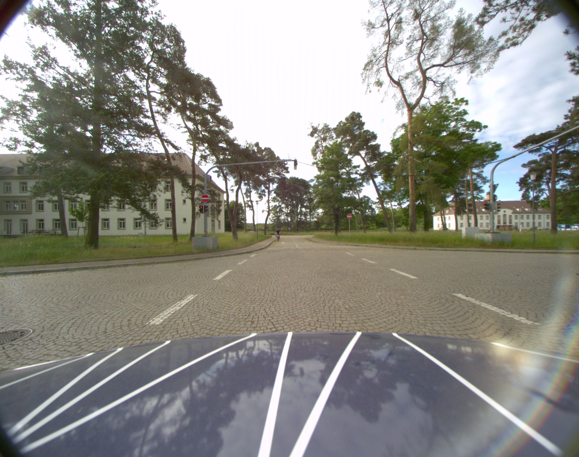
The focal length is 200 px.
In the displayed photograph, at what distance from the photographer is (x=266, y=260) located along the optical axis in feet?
36.1

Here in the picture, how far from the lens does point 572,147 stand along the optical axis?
23.0 meters

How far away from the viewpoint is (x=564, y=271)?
781 centimetres

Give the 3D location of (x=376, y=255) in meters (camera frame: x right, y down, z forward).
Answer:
(5.55, 1.58, 13.19)

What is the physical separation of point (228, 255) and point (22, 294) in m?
8.82

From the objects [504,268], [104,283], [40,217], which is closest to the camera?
[104,283]

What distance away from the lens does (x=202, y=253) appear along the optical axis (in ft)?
45.9

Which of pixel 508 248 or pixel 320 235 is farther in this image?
pixel 320 235

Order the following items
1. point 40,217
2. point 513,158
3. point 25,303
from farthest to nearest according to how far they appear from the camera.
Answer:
point 40,217
point 513,158
point 25,303

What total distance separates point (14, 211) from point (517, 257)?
6962 cm

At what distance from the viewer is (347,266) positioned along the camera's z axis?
9.11 m

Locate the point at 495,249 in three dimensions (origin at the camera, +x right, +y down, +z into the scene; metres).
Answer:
(15.04, 1.36, 14.90)

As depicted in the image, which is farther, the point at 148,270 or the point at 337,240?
the point at 337,240

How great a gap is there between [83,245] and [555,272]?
26846 millimetres

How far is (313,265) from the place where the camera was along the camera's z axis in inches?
373

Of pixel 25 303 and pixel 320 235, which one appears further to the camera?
pixel 320 235

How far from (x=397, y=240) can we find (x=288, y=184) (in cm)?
2577

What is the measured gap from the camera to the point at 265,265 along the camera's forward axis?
963 cm

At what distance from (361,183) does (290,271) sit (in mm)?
23281

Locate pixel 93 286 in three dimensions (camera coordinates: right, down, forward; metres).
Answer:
(-6.16, 1.74, 6.36)

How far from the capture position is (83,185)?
9599 millimetres

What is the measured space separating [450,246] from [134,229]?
4752 cm

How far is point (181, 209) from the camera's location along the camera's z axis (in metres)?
38.1
